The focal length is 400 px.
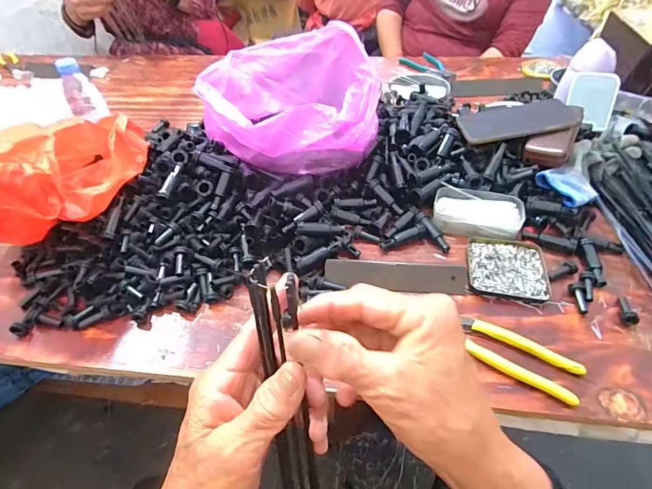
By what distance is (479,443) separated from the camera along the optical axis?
0.200 m

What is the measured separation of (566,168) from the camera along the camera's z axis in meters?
0.579

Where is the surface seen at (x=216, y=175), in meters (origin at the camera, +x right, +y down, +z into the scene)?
(-0.159, -0.101, 0.579)

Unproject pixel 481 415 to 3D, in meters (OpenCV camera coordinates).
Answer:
(0.080, 0.087, 0.204)

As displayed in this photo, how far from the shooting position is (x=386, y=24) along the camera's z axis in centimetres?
120.5

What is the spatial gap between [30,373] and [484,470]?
1396 millimetres

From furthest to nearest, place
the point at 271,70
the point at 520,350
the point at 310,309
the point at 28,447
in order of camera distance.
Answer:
the point at 28,447 > the point at 271,70 > the point at 520,350 > the point at 310,309

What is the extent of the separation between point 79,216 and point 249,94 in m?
0.300

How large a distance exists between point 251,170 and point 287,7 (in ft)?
6.639

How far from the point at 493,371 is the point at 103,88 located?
104.4cm

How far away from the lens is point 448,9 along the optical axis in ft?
3.665

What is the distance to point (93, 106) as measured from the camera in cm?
67.0

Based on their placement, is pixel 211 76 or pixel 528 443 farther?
pixel 528 443

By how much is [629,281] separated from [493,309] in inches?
7.07

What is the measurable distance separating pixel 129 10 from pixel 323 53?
865 millimetres

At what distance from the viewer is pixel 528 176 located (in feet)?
1.912

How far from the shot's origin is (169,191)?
1.848 ft

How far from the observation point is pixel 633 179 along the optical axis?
59.6 centimetres

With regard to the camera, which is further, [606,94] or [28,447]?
[28,447]

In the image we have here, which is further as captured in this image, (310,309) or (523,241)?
(523,241)

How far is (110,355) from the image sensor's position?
469mm

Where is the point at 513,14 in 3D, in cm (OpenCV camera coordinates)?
(50.0, -61.3, 106.1)

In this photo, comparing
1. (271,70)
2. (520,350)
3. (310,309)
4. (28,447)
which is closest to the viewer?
(310,309)
